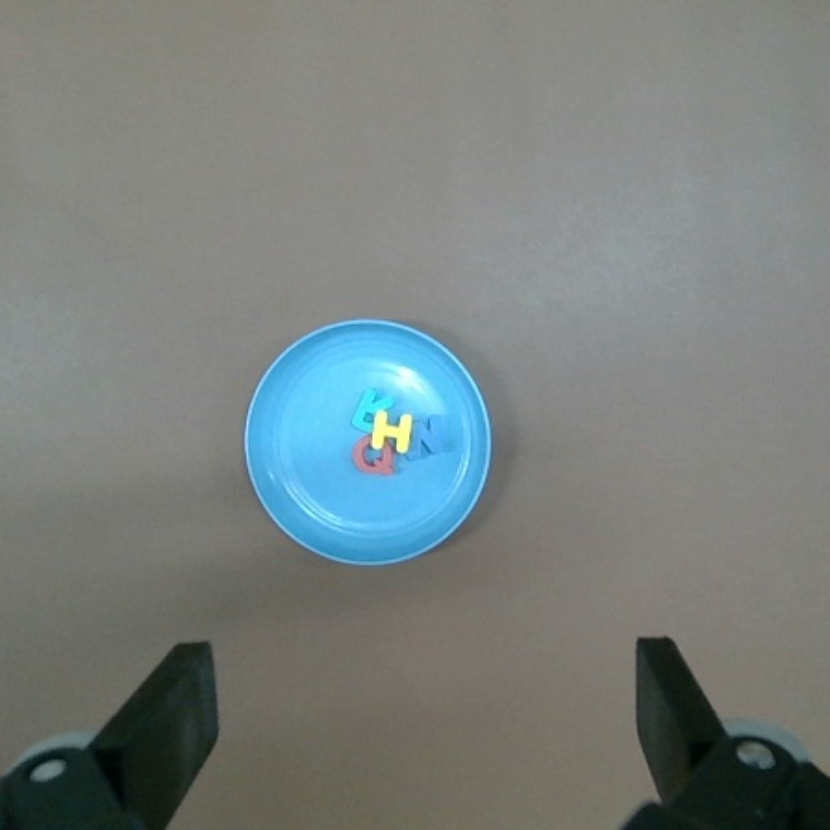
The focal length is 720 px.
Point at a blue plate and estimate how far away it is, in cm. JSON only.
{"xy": [369, 427], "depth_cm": 59.0}
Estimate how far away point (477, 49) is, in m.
0.578
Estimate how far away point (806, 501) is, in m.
0.592
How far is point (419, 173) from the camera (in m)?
0.586
